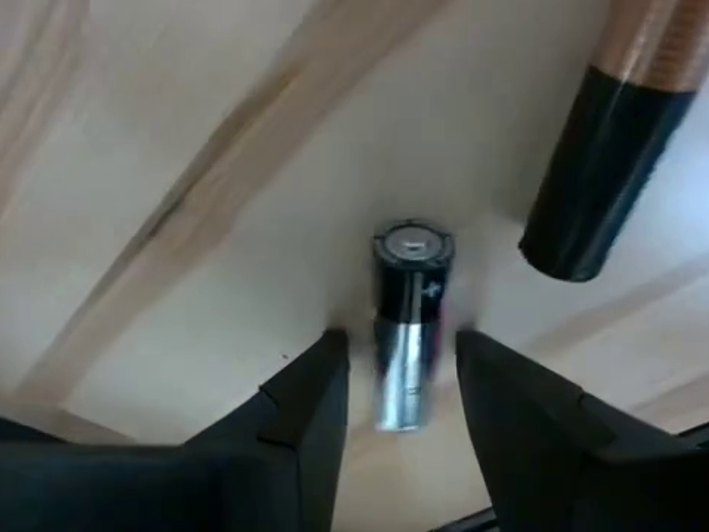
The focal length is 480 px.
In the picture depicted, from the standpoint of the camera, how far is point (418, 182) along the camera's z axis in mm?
82

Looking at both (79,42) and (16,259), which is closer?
(79,42)

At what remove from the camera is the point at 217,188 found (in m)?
0.084

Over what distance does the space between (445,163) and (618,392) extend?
8.6 centimetres

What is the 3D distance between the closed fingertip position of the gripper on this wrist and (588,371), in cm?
5.0

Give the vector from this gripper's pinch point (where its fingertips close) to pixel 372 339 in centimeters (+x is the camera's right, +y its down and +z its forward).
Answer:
(-0.6, -0.3, 0.3)

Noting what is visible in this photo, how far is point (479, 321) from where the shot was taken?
106 mm

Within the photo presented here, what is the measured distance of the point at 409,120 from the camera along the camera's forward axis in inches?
2.95

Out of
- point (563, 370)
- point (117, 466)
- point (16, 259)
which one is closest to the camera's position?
point (117, 466)

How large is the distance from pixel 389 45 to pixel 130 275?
0.230 feet

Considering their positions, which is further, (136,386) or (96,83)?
(136,386)

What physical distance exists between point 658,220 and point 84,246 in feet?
0.358

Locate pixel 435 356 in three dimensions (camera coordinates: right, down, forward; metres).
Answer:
(0.017, 0.020, 0.104)

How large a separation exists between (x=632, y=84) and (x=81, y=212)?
9.2cm

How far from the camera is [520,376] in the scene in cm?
7.9

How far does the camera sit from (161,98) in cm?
7.4

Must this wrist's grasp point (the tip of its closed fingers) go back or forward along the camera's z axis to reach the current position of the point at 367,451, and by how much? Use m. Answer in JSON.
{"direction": "forward", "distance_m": 0.042}

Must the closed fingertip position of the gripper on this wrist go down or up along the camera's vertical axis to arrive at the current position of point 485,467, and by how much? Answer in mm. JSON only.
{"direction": "down", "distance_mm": 18}

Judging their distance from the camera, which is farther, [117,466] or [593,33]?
[593,33]

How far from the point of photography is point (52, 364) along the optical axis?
124 mm

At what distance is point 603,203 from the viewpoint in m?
0.070

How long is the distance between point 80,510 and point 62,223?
0.231 feet

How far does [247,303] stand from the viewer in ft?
0.345

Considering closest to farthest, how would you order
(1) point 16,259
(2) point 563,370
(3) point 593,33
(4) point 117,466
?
(4) point 117,466, (3) point 593,33, (1) point 16,259, (2) point 563,370

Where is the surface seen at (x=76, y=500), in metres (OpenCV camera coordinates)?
(-0.021, 0.018, 0.036)

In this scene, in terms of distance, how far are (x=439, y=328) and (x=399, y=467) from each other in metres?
0.083

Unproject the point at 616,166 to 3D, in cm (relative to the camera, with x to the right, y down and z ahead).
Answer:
(3.7, -1.4, 6.7)
